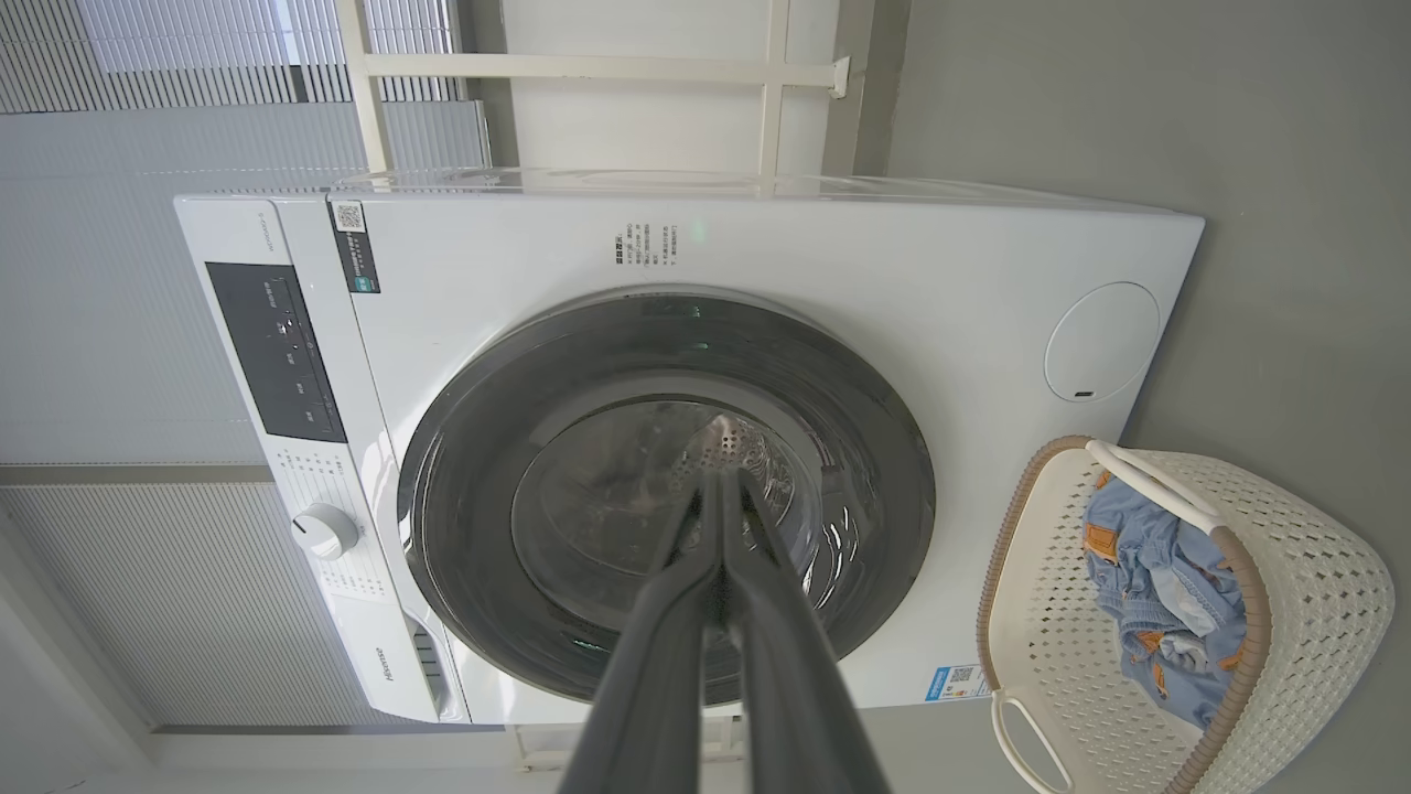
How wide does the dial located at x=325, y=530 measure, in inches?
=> 2.0in
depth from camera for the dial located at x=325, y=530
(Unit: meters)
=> 0.481m
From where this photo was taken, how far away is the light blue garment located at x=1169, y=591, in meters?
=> 0.388m
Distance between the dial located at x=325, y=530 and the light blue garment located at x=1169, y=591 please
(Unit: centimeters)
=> 68.3cm
